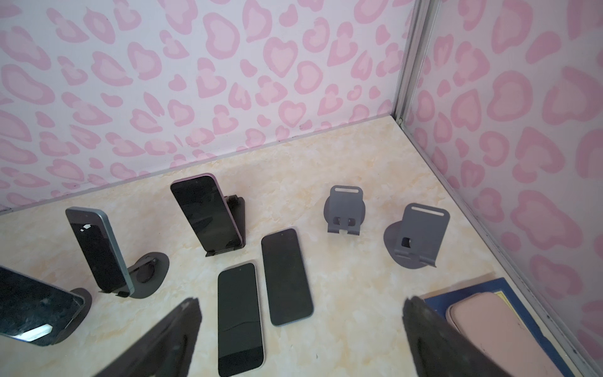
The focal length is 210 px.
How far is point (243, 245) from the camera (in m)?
0.415
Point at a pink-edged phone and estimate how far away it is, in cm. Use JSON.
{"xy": [198, 194], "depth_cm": 33.9}
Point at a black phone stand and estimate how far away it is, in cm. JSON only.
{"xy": [235, 202], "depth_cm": 46.6}
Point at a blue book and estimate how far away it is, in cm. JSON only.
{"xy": [499, 287], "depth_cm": 30.6}
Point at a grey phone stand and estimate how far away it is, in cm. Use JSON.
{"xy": [413, 237], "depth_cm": 32.2}
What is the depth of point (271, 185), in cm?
49.7
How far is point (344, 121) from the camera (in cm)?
60.5
